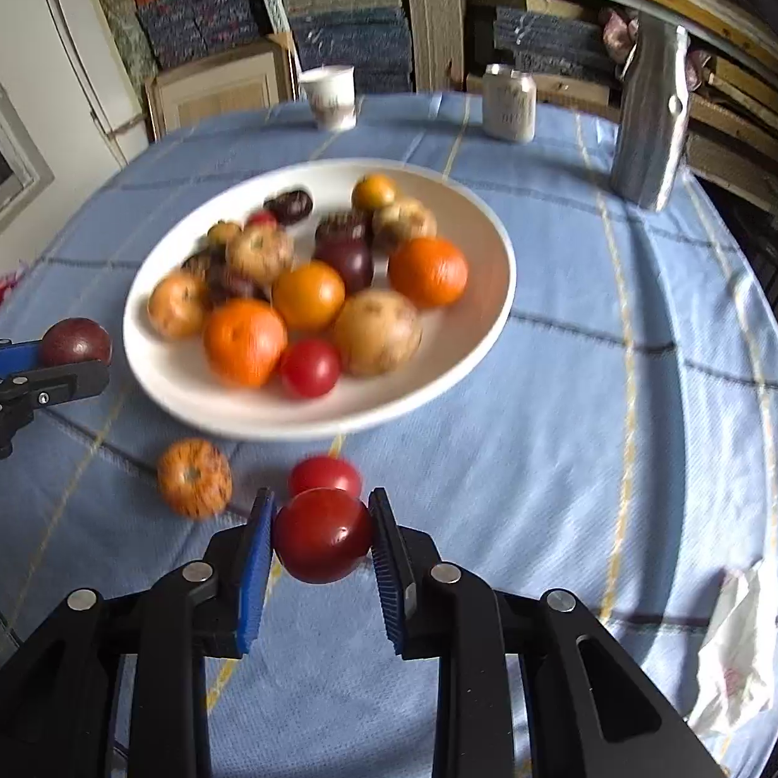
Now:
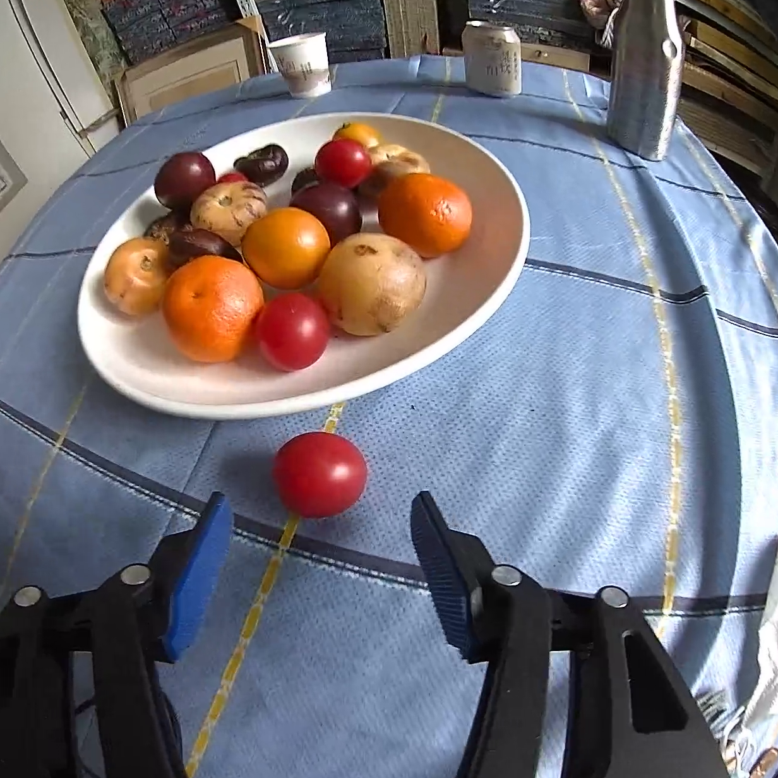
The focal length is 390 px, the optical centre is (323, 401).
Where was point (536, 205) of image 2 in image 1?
[530, 258]
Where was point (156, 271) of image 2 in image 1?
[195, 304]
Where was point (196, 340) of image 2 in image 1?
[230, 371]
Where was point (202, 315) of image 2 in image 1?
[237, 354]
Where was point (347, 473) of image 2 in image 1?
[346, 488]
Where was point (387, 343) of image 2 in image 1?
[386, 383]
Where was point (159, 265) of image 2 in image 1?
[197, 299]
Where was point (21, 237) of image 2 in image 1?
[54, 242]
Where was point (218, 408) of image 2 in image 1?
[245, 429]
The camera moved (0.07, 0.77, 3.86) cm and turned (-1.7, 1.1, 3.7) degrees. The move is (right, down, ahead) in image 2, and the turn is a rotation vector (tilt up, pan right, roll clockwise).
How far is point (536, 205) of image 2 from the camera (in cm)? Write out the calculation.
In image 1: (530, 258)
Lens distortion: too large to triangulate
Estimated depth ≈ 20.2 cm
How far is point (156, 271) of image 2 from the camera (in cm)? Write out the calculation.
In image 1: (195, 304)
Lens distortion: too large to triangulate
Estimated depth ≈ 18.6 cm
